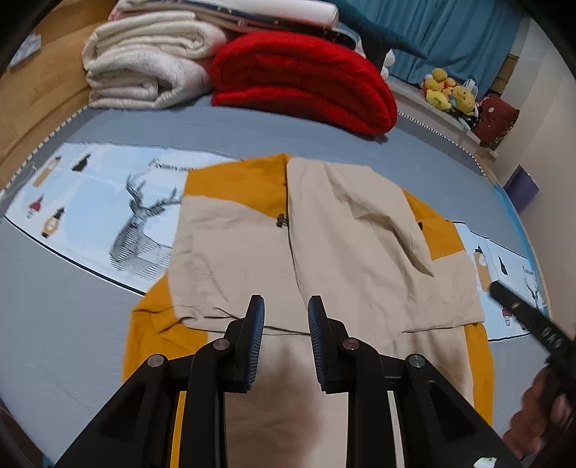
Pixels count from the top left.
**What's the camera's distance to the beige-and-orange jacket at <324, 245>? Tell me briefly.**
The estimated depth of the beige-and-orange jacket at <324, 245> from the camera is 33.4 centimeters.

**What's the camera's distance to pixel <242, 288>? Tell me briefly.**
The estimated depth of pixel <242, 288> from the camera is 27.0 centimeters.

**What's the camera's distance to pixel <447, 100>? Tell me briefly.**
The estimated depth of pixel <447, 100> from the camera is 78.3 centimeters.

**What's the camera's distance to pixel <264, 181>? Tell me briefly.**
The estimated depth of pixel <264, 181> from the camera is 38.0 centimeters.

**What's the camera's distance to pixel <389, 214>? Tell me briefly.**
The estimated depth of pixel <389, 214> from the camera is 33.7 centimeters.

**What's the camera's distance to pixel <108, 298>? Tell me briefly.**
The estimated depth of pixel <108, 298> from the camera is 22.9 centimeters.

